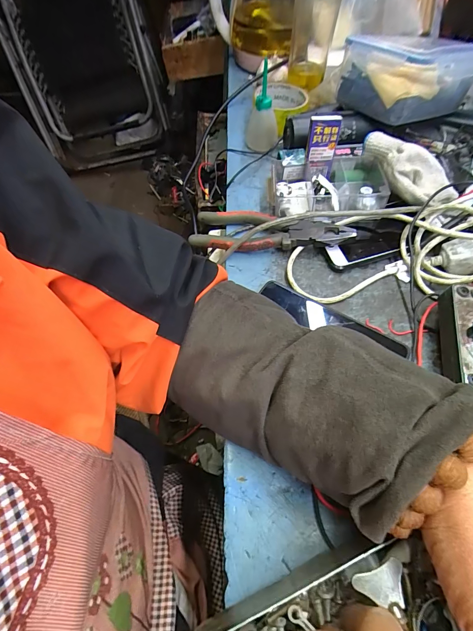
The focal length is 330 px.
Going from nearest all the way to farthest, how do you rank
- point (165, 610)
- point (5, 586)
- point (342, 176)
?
point (5, 586), point (165, 610), point (342, 176)

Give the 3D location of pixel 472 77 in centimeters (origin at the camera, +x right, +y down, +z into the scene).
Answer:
(32.9, -33.2, 45.4)

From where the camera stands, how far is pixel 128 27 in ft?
3.836

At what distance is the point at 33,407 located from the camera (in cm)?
17.4

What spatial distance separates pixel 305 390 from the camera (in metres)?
0.207

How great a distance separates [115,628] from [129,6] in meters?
1.549

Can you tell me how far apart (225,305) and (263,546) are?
187 millimetres

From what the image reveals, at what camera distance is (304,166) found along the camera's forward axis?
0.444 meters

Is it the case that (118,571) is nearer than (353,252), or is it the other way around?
(118,571)

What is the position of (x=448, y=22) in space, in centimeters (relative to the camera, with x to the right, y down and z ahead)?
(36.8, -50.8, 56.6)

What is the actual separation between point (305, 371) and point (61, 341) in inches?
5.72

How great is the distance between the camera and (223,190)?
614 mm

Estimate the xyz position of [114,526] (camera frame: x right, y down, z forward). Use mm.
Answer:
(-98, 169, 261)

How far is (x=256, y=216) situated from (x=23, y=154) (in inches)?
10.79

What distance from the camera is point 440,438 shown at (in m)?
0.160

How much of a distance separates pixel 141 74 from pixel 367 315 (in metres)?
1.452

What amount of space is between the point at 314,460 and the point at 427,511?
0.062 meters

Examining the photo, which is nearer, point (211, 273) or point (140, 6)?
point (211, 273)

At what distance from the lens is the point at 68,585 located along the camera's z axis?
0.164 meters

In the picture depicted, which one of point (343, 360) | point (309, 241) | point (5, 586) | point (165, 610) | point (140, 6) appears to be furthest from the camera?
point (140, 6)

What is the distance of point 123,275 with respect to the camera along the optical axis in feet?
0.618

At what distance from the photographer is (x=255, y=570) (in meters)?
0.241

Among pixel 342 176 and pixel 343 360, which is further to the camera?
pixel 342 176
